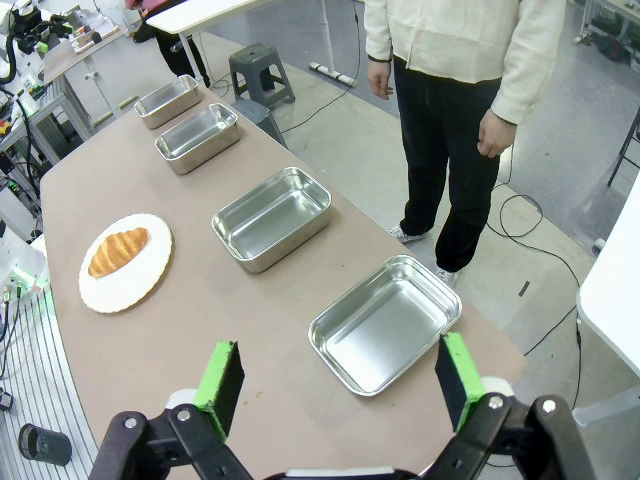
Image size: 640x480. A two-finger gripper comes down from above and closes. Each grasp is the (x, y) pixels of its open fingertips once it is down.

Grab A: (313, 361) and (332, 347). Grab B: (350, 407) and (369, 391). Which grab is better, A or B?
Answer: A

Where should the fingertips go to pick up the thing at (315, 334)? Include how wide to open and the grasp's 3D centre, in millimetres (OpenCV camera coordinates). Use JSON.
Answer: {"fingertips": [[416, 341], [436, 360]], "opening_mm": 39, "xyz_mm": [141, 137, 453]}

